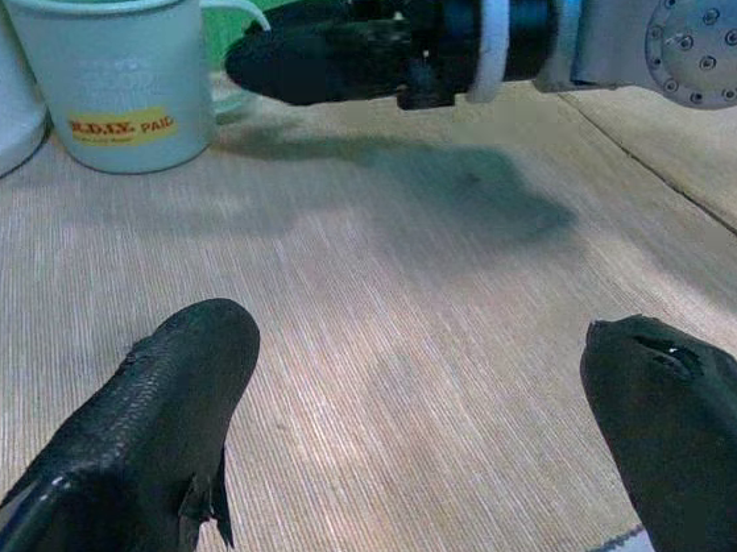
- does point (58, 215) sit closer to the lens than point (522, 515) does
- nope
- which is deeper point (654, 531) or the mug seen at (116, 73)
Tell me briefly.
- The mug seen at (116, 73), by depth.
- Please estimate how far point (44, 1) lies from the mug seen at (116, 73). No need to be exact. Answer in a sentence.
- It comes to 0.03 meters.
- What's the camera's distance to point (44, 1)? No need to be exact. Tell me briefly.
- Estimated at 0.22 meters.
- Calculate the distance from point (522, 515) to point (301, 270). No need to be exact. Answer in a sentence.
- I'd say 0.13 meters.
